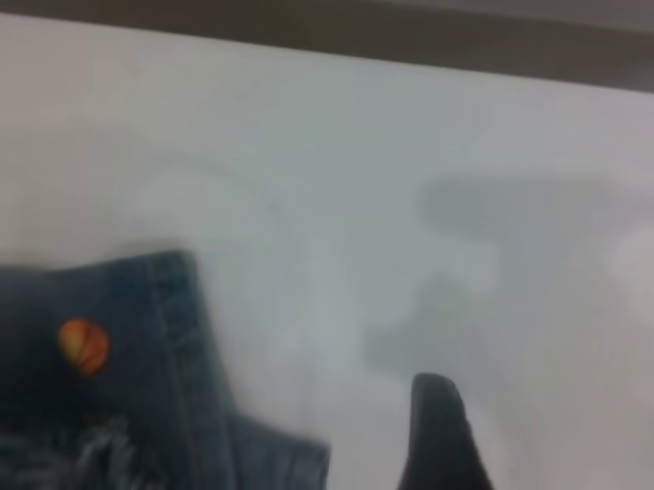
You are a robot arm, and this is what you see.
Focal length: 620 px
Question: Does pixel <310, 261> lie beyond 50 centimeters of the camera? Answer yes or no.
Answer: no

Question: Pixel <355, 474> — depth?
Answer: 33.5 centimeters

Question: Checking: how far is pixel <404, 86> from my camera right now?
Answer: 34.0 centimeters

Question: Pixel <310, 261> to pixel <257, 201>, how far?
Answer: 4.4 centimeters

